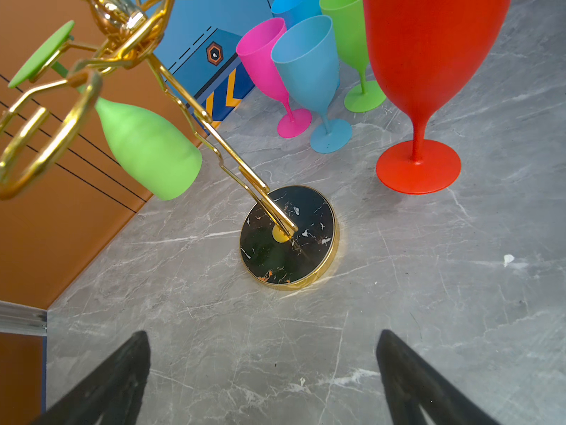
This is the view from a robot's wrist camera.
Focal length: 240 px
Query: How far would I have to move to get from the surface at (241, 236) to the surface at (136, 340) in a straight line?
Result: approximately 30.3 centimetres
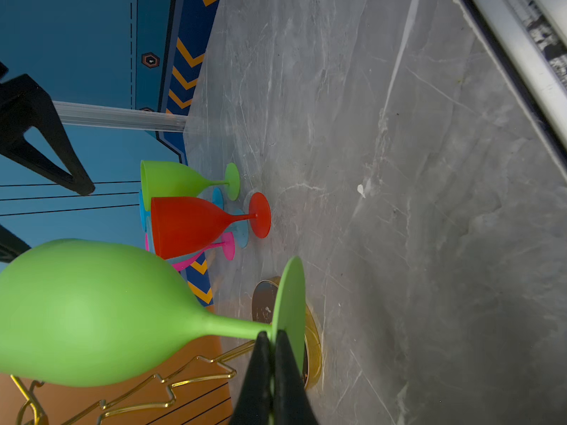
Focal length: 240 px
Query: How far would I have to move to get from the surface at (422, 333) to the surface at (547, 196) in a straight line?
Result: approximately 12.7 centimetres
